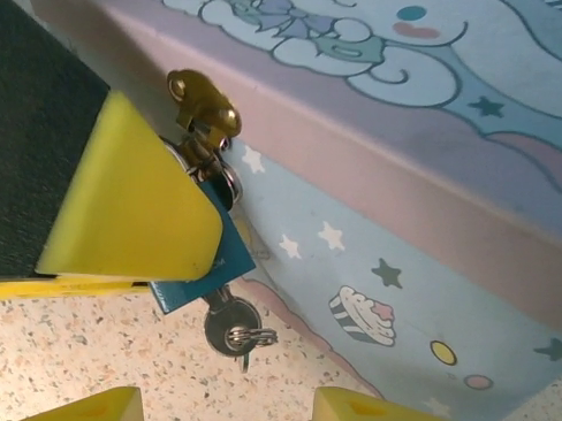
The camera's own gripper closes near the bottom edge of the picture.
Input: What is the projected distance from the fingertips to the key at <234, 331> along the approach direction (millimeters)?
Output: I'd say 18 mm.
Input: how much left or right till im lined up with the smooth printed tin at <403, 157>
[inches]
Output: 1.1 in right.
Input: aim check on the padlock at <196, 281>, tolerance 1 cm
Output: No.
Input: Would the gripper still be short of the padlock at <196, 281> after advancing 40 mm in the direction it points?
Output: No.
